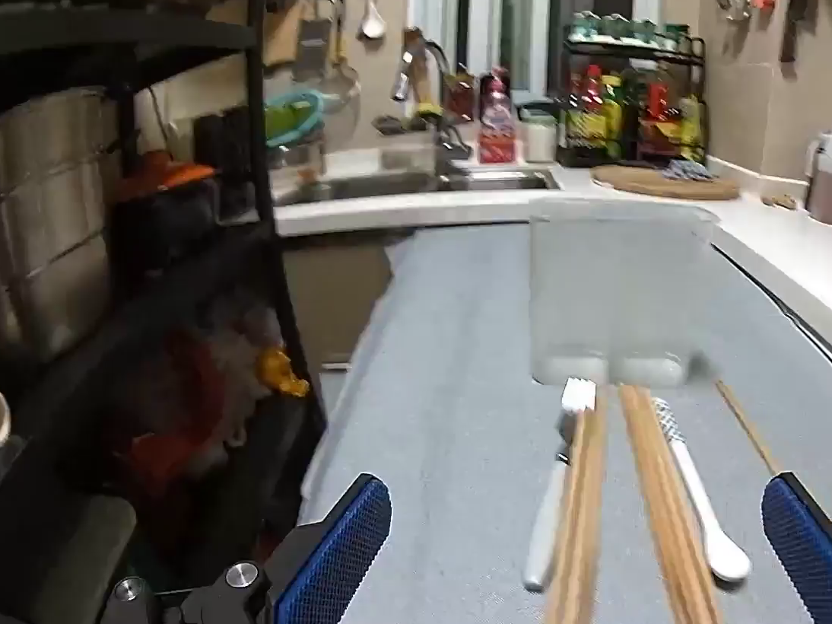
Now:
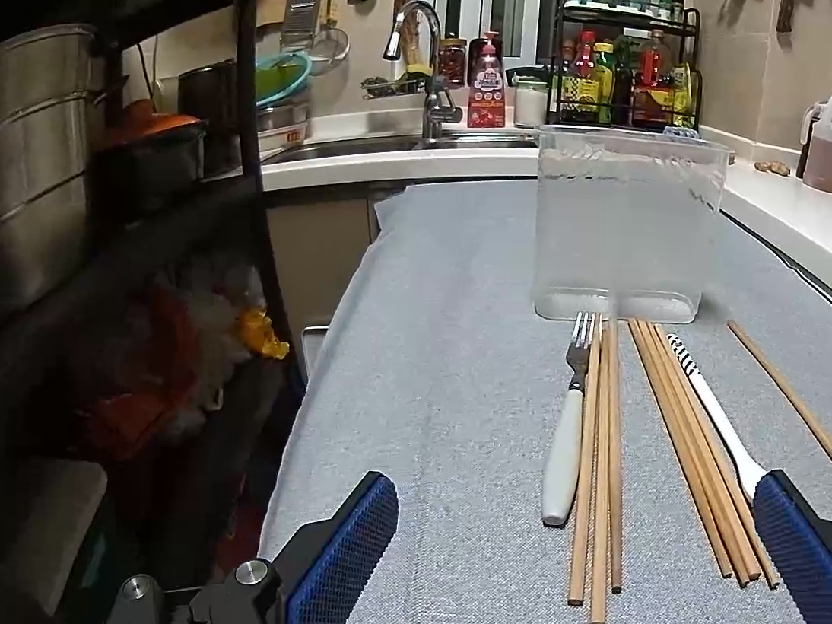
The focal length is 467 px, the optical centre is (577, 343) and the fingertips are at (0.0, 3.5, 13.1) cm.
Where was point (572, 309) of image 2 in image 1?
[564, 373]
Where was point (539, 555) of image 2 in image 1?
[519, 615]
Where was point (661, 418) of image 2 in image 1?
[640, 485]
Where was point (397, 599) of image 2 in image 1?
out of view
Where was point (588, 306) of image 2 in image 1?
[580, 370]
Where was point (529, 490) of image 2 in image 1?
[514, 556]
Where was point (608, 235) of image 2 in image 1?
[599, 303]
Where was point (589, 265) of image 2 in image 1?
[584, 327]
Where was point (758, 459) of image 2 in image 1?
[728, 530]
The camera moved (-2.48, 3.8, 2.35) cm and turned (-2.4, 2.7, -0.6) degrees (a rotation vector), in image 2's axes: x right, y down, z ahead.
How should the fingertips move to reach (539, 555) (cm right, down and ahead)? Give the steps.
Same point in image 1: (519, 615)
Lens distortion: too large to triangulate
Estimated depth ~ 19.6 cm
Right of the camera ~ -1.7 cm
Down from the camera ~ 9.6 cm
From the fingertips = (right, down, depth) - fingertips = (-1.7, 9.6, 19.6) - (0.0, 3.5, 13.1) = (-1.7, 6.1, 6.5) cm
If I closed now, would that point be between the fingertips? no
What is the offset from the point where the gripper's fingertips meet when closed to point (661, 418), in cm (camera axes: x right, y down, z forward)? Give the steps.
Same point in image 1: (640, 485)
Lens distortion: too large to triangulate
Estimated depth ~ 28.8 cm
Right of the camera = (x - centre x) * depth / focal length = (661 - 577) * 28.8 / 467 = 5.2 cm
Down from the camera = (y - centre y) * depth / focal length = (418 - 343) * 28.8 / 467 = 4.6 cm
From the fingertips = (right, down, depth) - fingertips = (5.2, 4.6, 28.8) - (0.0, 3.5, 13.1) = (5.2, 1.1, 15.7) cm
If I closed now, would that point be between the fingertips? no
